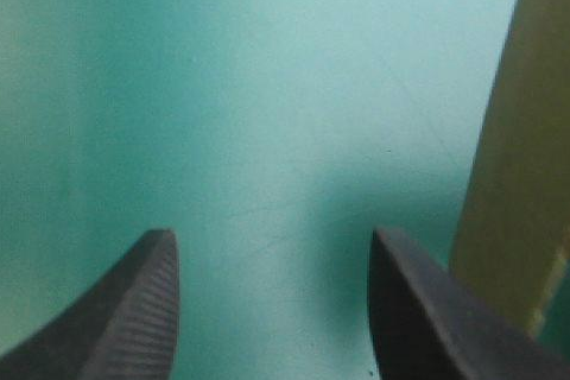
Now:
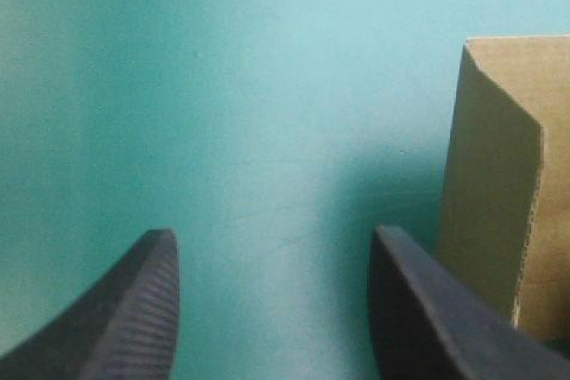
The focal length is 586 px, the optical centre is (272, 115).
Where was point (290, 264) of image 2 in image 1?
[282, 261]
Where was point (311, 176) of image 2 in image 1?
[302, 176]
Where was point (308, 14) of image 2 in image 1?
[299, 20]
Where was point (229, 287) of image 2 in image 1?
[224, 284]
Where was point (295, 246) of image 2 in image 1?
[287, 243]
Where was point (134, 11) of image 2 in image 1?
[131, 17]
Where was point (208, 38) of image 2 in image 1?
[202, 43]
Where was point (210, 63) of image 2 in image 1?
[205, 67]
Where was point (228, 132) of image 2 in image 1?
[222, 134]
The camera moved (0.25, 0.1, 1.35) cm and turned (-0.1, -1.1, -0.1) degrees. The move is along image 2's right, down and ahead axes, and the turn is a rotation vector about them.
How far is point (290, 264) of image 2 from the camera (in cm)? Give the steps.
In image 1: (282, 261)
Lens distortion: small
With the camera's turn undone = (282, 261) rotated by (0.1, 1.1, 0.1) degrees = (293, 260)
Disparity in y = 260 - 264 = -4 px, too small to triangulate
Depth by eye: about 34.0 cm
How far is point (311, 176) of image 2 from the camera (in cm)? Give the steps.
In image 1: (302, 176)
Lens distortion: small
With the camera's turn undone = (302, 176) rotated by (0.1, 1.1, 0.1) degrees = (313, 175)
Disparity in x = 313 - 311 = 2 px, too small to triangulate
Depth by eye: about 35.6 cm
